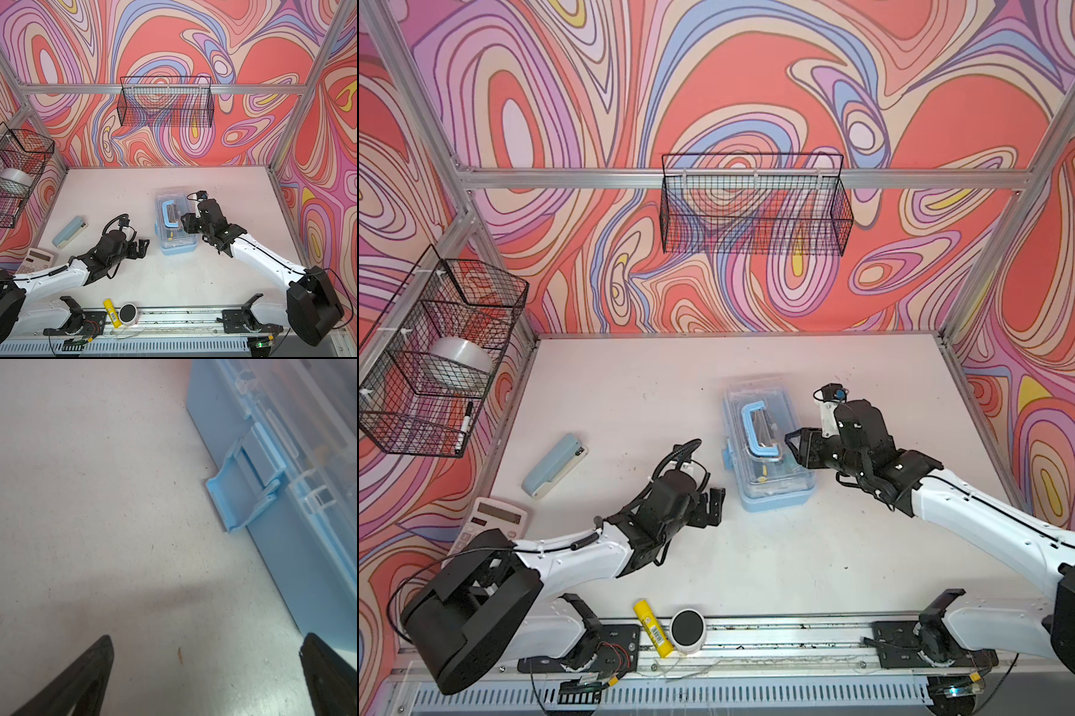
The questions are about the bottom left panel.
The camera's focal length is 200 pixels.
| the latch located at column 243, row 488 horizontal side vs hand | right |
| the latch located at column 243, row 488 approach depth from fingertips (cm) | 8.9 |
